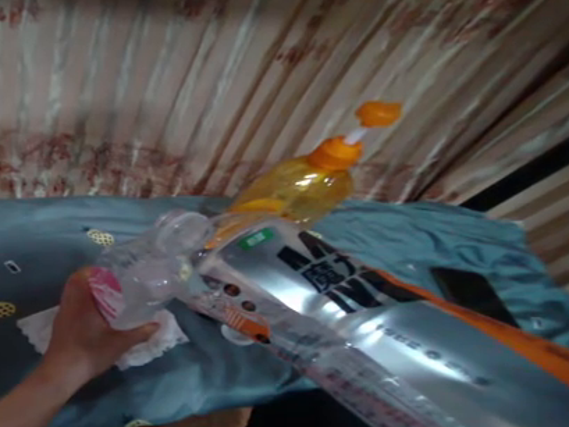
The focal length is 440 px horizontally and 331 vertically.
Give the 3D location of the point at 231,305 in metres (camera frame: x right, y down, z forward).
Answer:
(-0.023, 0.061, 0.235)

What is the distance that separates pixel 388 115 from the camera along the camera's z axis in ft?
1.424

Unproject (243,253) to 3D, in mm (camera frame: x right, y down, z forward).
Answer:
(-18, 26, 238)

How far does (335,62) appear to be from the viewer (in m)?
1.114

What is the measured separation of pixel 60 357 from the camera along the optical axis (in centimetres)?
29.8

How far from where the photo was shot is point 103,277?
32.7 cm

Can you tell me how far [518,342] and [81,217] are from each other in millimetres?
467

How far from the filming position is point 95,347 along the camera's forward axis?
12.59 inches

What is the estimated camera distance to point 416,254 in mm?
774

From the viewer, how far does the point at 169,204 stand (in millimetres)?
642

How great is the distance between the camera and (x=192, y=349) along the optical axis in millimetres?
449

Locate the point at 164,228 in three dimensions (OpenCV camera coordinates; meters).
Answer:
(-0.070, 0.010, 0.288)

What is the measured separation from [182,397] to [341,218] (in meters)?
0.438

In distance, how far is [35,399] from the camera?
265mm
